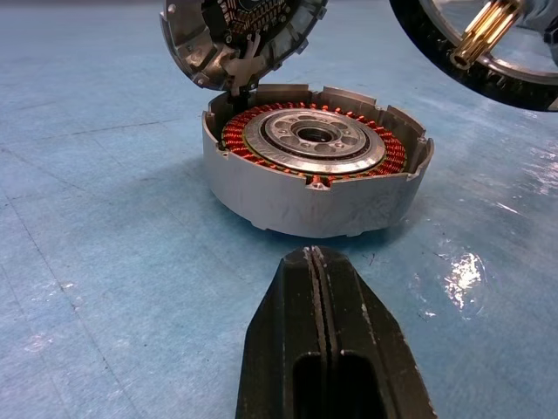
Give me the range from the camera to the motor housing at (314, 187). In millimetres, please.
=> approximately 114 millimetres
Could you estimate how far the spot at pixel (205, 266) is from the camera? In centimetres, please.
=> approximately 12.3 centimetres
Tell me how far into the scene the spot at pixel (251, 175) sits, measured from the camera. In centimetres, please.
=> approximately 11.6 centimetres
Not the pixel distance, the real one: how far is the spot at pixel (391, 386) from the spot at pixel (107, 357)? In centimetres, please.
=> approximately 7.7 centimetres
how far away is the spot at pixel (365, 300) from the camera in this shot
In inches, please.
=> approximately 2.8 inches
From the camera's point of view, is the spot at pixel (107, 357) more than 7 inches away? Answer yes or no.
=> no
